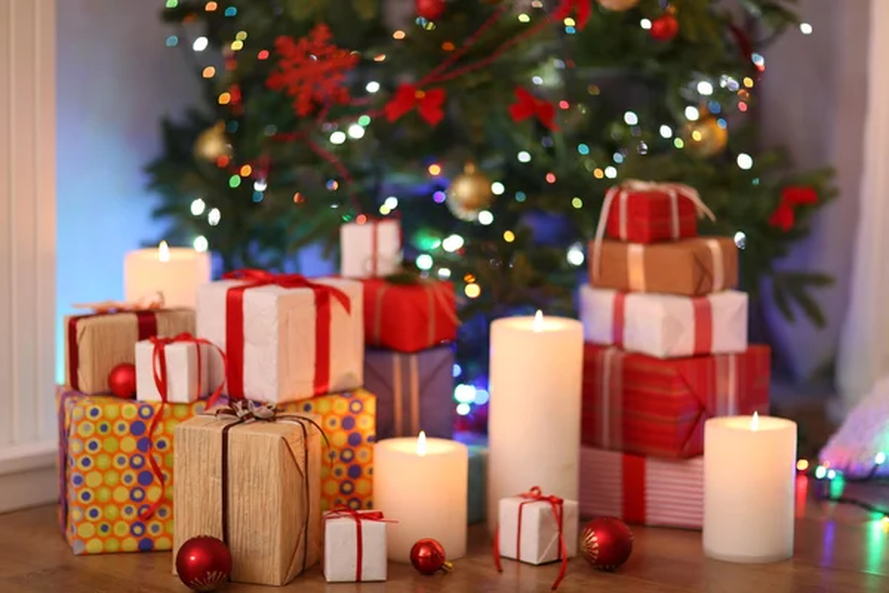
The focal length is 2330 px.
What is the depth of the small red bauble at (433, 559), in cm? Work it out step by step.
Endpoints: (411, 563), (450, 563)
True span ≈ 6.3 cm
Span in the image = 450 - 411 = 39 px
Distance from the camera = focal length × true span / span in the image = 2330 × 6.3 / 39 = 376.4 cm
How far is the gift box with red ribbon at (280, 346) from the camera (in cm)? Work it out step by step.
Endpoints: (196, 334), (364, 334)
True span ≈ 28.3 cm
Span in the image = 364 - 196 = 168 px
Distance from the camera = focal length × true span / span in the image = 2330 × 28.3 / 168 = 392.5 cm
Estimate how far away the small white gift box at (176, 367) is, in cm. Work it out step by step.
Endpoints: (135, 371), (208, 371)
True span ≈ 12.3 cm
Span in the image = 208 - 135 = 73 px
Distance from the camera = focal length × true span / span in the image = 2330 × 12.3 / 73 = 392.6 cm
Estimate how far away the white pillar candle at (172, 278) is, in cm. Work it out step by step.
Endpoints: (123, 274), (210, 274)
True span ≈ 16.7 cm
Span in the image = 210 - 123 = 87 px
Distance from the camera = focal length × true span / span in the image = 2330 × 16.7 / 87 = 447.3 cm
